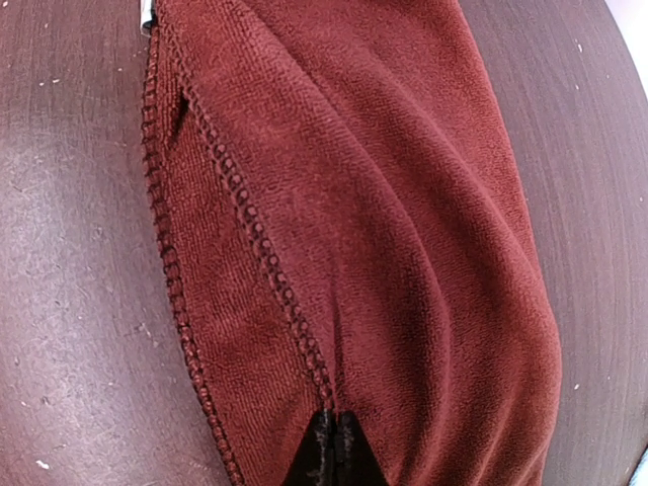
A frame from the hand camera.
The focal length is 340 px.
Query: So how far is the point at x=506, y=302 from the red towel near x=385, y=203? Measure in cm.
Result: roughly 6.3 centimetres
Query: So how far is the point at x=406, y=356 from the point at x=479, y=320? Measure in cm.
Result: roughly 3.5 centimetres
Query: So how far is the point at x=73, y=137 from the point at x=594, y=59? Measure in cm.
Result: roughly 34.9 centimetres
Query: So how far is the point at x=187, y=237 from the point at x=338, y=375? Measure in cm.
Result: roughly 6.3 centimetres
Query: is the point at x=594, y=59 more distant from the lens than the point at x=479, y=320
Answer yes or no.
Result: yes
Query: I want to know how far the red towel near x=385, y=203 is from the camera. Measure in cm.
Result: roughly 10.5 centimetres
Query: In terms of depth, which comes first from the camera: the point at x=506, y=302 or the point at x=187, y=237?
Result: the point at x=187, y=237
Query: The point at x=338, y=375 is how far from the camera? Measure in cm.
Result: roughly 10.4 centimetres
